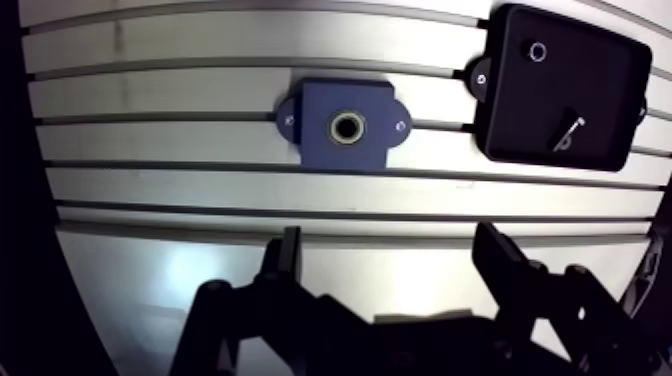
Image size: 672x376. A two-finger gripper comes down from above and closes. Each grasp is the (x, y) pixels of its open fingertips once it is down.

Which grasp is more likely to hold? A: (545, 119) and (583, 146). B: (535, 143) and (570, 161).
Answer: A

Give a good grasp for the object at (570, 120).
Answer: [[548, 122], [581, 144]]

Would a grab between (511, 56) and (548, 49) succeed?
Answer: Yes

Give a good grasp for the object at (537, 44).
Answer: [[524, 71], [535, 28]]

